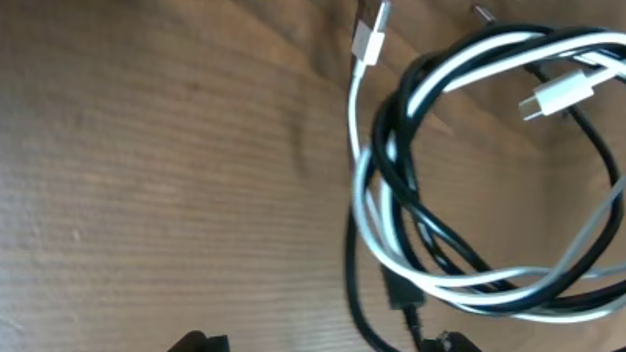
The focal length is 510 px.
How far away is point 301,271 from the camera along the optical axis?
0.775 feet

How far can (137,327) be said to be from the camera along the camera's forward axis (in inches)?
7.32

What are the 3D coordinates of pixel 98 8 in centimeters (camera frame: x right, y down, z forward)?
(-6.0, -4.7, 14.3)

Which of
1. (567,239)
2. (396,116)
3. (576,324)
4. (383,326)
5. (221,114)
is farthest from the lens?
(576,324)

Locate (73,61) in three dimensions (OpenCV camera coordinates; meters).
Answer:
(-0.067, -0.032, 0.143)

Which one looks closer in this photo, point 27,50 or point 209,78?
point 27,50

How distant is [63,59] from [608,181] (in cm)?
52.7

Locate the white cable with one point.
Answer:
(360, 201)

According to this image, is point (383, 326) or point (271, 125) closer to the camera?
point (271, 125)

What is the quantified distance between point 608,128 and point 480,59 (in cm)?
36.8

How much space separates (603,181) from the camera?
49.9 centimetres

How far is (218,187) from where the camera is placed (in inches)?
7.47

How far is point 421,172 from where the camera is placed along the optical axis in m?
0.275

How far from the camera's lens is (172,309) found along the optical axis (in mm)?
193

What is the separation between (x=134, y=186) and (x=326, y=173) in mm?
87

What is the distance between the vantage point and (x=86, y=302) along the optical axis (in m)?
0.169

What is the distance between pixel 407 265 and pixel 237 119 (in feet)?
0.262

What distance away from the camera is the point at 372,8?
0.210 m
